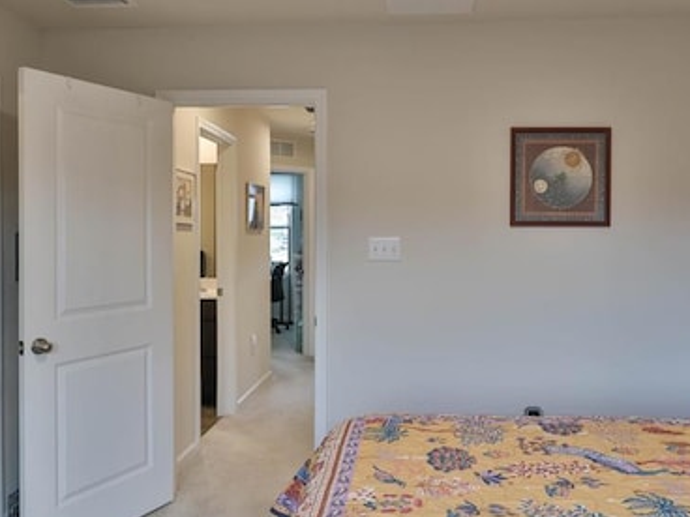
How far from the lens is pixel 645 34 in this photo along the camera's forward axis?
2864mm

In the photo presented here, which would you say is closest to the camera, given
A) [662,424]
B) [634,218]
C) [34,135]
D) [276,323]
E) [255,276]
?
[662,424]

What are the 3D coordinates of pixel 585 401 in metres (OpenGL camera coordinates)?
(1.23, -0.73, -2.98)

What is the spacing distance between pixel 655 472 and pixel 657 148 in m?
1.85

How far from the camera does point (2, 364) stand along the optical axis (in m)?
2.82

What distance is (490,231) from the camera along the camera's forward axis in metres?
3.00

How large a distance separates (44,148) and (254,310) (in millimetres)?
2838

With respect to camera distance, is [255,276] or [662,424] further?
[255,276]

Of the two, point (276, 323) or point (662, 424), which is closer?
point (662, 424)

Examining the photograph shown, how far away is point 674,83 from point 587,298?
3.81ft

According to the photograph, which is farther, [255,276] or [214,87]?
[255,276]

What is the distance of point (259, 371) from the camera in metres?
5.37

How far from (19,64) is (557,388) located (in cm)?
312

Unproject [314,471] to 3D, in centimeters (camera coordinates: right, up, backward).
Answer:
(-9, -65, -184)

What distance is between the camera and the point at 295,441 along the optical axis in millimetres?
3924

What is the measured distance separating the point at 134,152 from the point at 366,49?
125cm

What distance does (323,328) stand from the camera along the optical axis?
10.1ft

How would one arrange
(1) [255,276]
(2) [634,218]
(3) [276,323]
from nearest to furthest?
(2) [634,218]
(1) [255,276]
(3) [276,323]

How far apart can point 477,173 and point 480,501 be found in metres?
1.86

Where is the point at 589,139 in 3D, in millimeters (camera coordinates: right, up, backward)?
(1233, 600, -2913)

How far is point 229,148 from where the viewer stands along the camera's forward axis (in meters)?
4.54

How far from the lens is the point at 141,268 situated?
2.89m

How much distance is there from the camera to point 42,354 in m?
2.50
